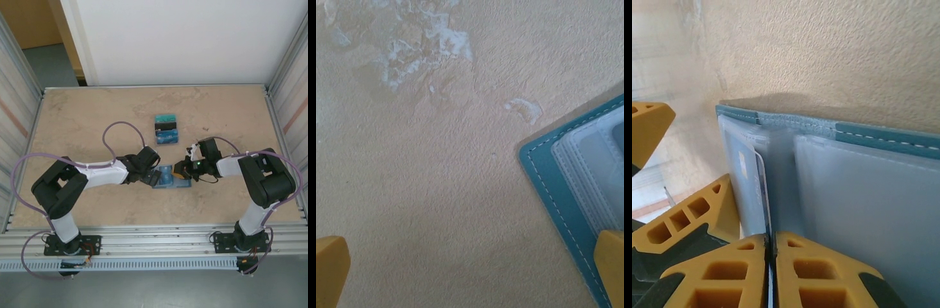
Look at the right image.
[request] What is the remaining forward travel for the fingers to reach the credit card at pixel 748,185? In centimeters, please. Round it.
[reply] 3 centimeters.
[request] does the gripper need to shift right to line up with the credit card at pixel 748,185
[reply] No.
